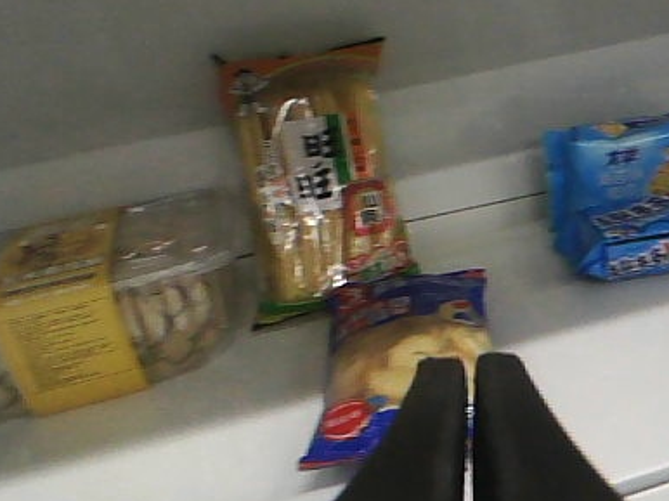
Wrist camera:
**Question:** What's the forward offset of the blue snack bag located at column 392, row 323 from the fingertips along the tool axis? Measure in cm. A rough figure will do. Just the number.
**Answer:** 39

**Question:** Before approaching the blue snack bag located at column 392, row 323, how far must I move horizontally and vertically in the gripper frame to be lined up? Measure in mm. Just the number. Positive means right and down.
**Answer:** (-42, 203)

